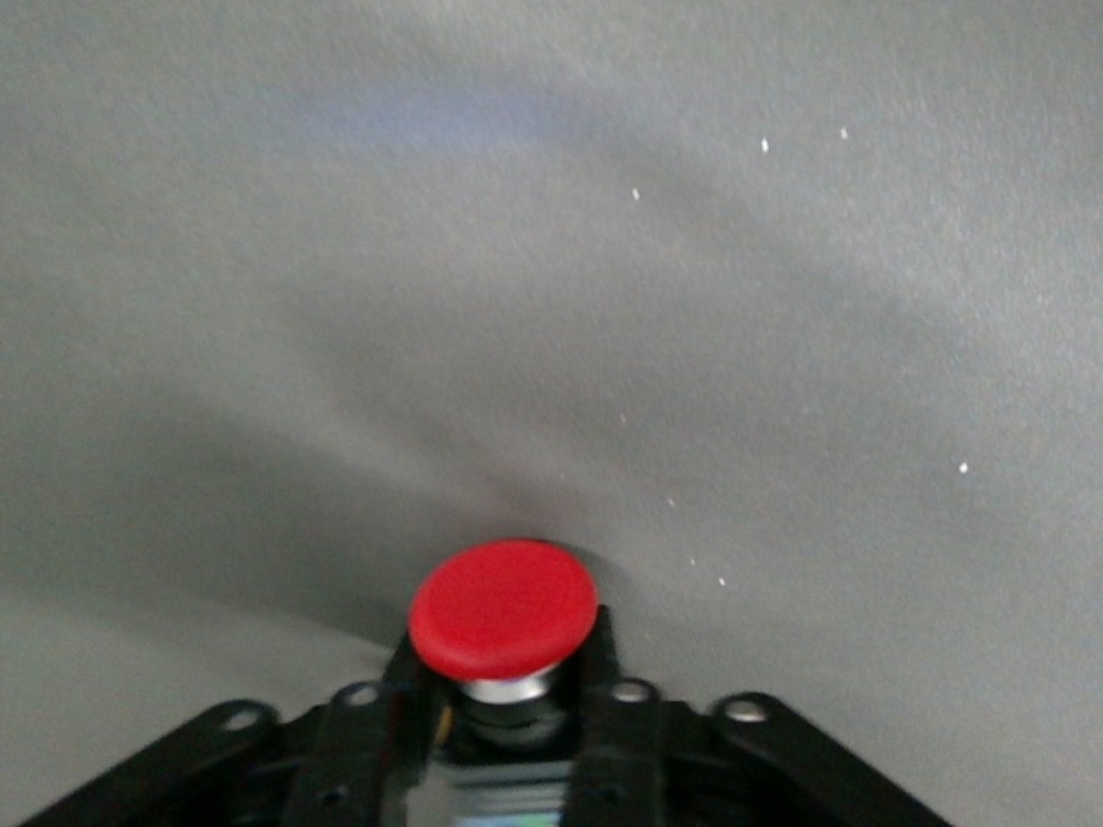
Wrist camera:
is the red button @ (507,610) thinner than 0.06 m across
Answer:
yep
How far away from the viewer does the red button @ (507,610) sit, in metres? A rough figure will do. Number only.
Answer:
0.13
